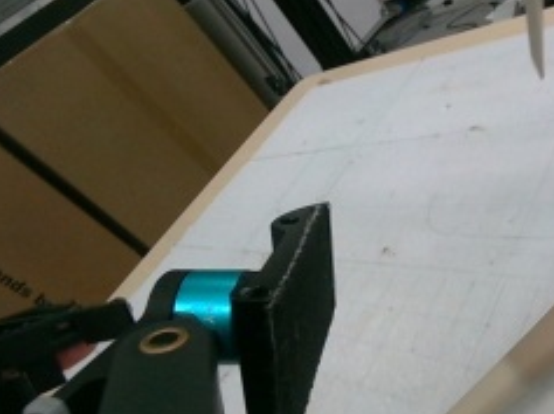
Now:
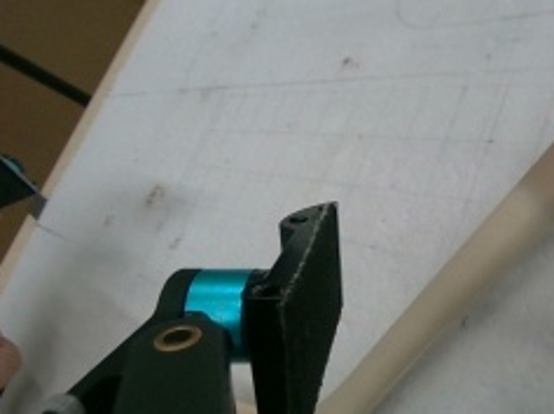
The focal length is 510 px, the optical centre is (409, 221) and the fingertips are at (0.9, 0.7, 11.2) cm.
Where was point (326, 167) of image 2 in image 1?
[361, 329]
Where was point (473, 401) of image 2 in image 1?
out of view
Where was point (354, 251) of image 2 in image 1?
[378, 399]
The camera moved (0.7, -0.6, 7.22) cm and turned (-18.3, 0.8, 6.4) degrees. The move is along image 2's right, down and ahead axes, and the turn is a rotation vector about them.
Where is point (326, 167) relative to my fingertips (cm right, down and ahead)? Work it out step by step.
In image 1: (361, 329)
Lens distortion: small
Corrected for the turn = (361, 329) rotated by (18.3, -0.8, -6.4) degrees = (358, 170)
Parallax in x = 358 − 326 = 32 px
Pixels from centre = 358 − 409 = -51 px
Depth = (focal length × move right − pixels from centre × move ahead) / parallax = (510 × 0.7 − (-51) × 7.22) / 32 = (357 − (-368.22)) / 32 = 725.22 / 32 = 22.7 cm
Right of the camera = (x − centre x) × depth / focal length = (326 − 409) × 22.7 / 510 = -3.7 cm
Down from the camera = (y − centre y) × depth / focal length = (167 − 221) × 22.7 / 510 = -2.4 cm
From the fingertips = (right, down, depth) − fingertips = (-3.7, -2.4, 22.7) − (0.9, 0.7, 11.2) = (-4.6, -3.1, 11.5) cm
Between the fingers? no
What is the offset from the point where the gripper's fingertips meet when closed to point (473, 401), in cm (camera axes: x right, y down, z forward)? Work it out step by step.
In image 1: out of view, so can't triangulate
Depth by eye ≈ 15.0 cm
Right of the camera = (x − centre x) × depth / focal length = (473 − 409) × 15.0 / 510 = 1.9 cm
Down from the camera = (y − centre y) × depth / focal length = (401 − 221) × 15.0 / 510 = 5.3 cm
From the fingertips = (right, down, depth) − fingertips = (1.9, 5.3, 15.0) − (0.9, 0.7, 11.2) = (1.0, 4.6, 3.8) cm
Between the fingers? no
